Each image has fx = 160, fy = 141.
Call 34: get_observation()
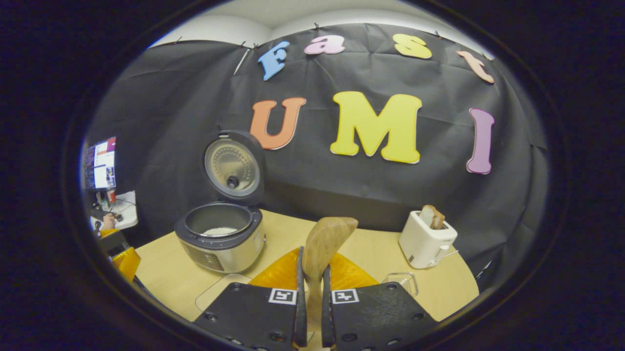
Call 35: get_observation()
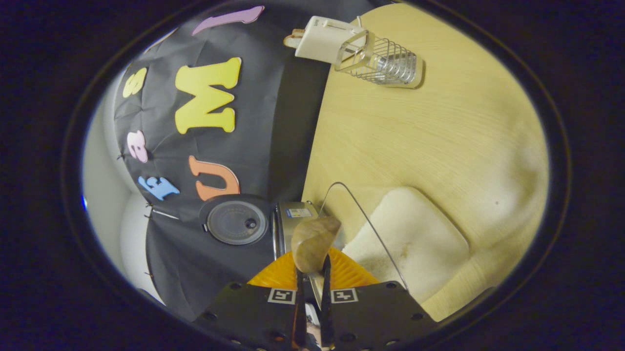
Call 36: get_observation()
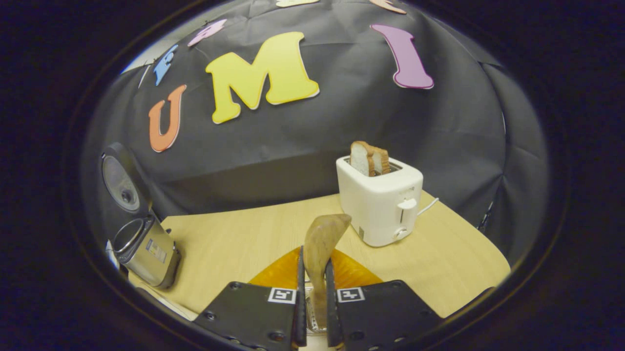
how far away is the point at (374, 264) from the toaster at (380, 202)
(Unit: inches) Somewhere around 5 inches.
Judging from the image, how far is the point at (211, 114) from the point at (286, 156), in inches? About 12 inches, straight-line.
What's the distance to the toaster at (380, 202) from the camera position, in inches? 9 inches.
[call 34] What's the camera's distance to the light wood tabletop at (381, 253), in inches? Looks like 19 inches.
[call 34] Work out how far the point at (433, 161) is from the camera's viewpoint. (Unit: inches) Roughly 18 inches.
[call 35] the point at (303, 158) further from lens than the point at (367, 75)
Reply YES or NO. YES
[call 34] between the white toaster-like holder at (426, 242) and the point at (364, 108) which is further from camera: That's the point at (364, 108).
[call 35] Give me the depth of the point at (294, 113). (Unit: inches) The camera is 22 inches from the point at (294, 113).
